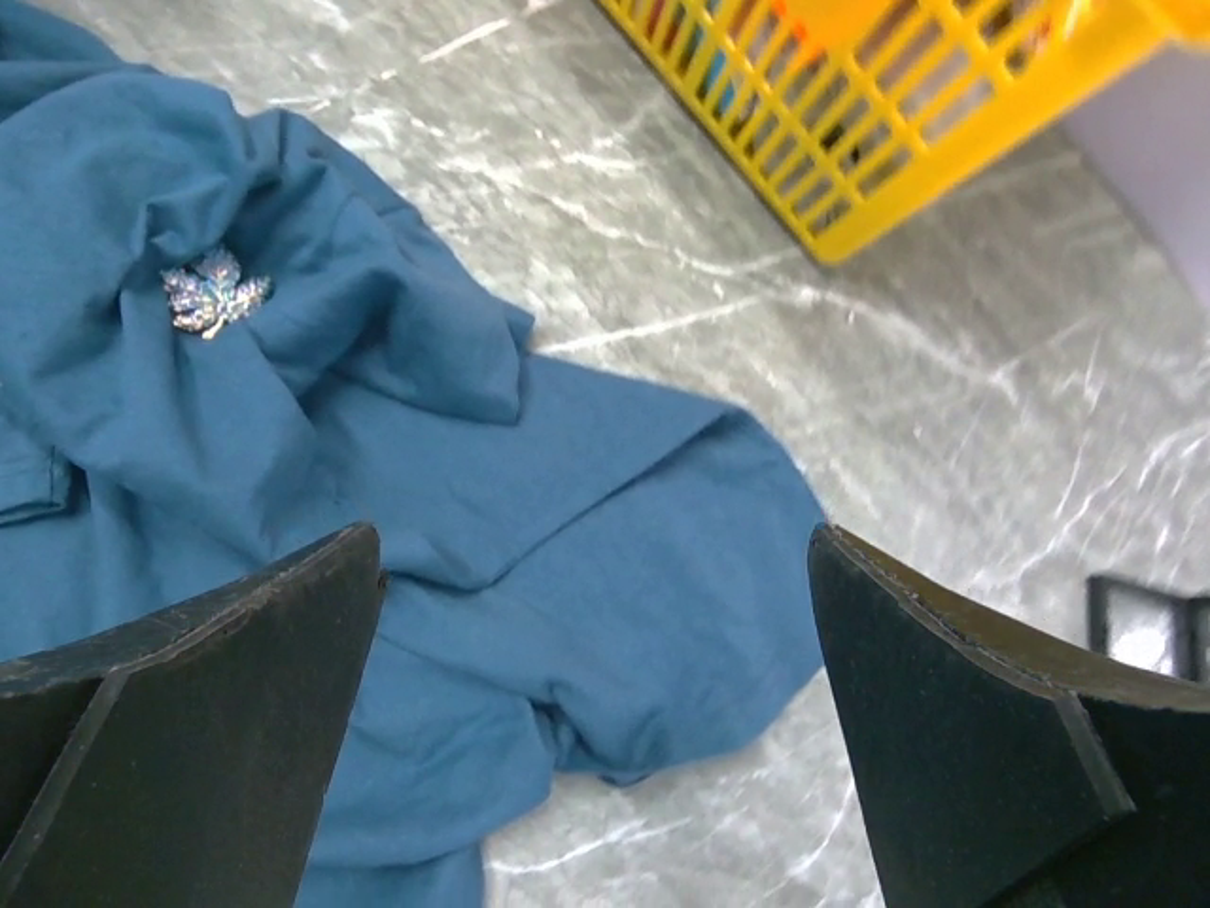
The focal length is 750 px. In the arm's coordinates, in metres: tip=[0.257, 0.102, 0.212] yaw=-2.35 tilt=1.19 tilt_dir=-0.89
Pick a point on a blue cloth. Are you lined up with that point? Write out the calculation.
Blue cloth: at (594, 530)
Where the gripper would land, going straight down: (494, 612)
Offset right in the picture ≈ 0.048 m
Offset up in the picture ≈ 0.041 m
Picture right, in the arm's axes = (cos(yaw), sin(yaw)) = (cos(-2.35), sin(-2.35)) = (-0.703, -0.711)
Picture up, in the arm's axes = (-sin(yaw), cos(yaw)) = (0.711, -0.703)
Move = offset right × picture right + offset up × picture up = 0.048 × (-0.703, -0.711) + 0.041 × (0.711, -0.703) = (-0.005, -0.063) m
Target = tip + move = (0.257, 0.102) + (-0.005, -0.063) = (0.252, 0.039) m
Length of the move = √((-0.005)² + (-0.063)²) = 0.063 m
Lined up (within 0.02 m)? 0.063 ≥ 0.02, so no
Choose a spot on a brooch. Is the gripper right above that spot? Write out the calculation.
Brooch: at (208, 292)
Where the gripper would land, going straight down: (494, 612)
Offset right in the picture ≈ -0.127 m
Offset up in the picture ≈ 0.125 m
Picture right, in the arm's axes = (cos(yaw), sin(yaw)) = (cos(-2.35), sin(-2.35)) = (-0.703, -0.711)
Picture up, in the arm's axes = (-sin(yaw), cos(yaw)) = (0.711, -0.703)
Move = offset right × picture right + offset up × picture up = -0.127 × (-0.703, -0.711) + 0.125 × (0.711, -0.703) = (0.178, 0.002) m
Target = tip + move = (0.257, 0.102) + (0.178, 0.002) = (0.435, 0.104) m
Length of the move = √(0.178² + 0.002²) = 0.178 m
Lined up (within 0.02 m)? 0.178 ≥ 0.02, so no
